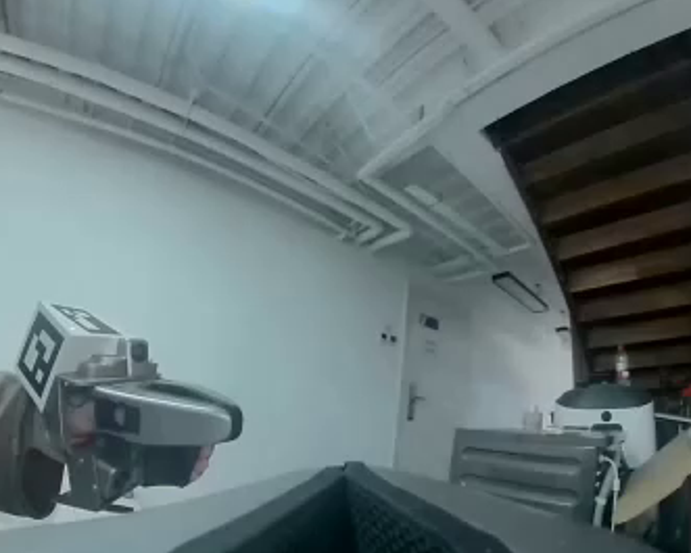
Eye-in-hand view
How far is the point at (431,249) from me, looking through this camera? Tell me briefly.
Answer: Estimated at 3.34 m.
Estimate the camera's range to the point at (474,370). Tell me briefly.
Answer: The depth is 3.46 m.
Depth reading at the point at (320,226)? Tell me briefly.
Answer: Approximately 2.57 m.
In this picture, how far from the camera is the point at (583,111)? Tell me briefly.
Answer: Roughly 1.36 m from the viewpoint.
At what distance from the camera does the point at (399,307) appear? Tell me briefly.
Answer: About 2.91 m.
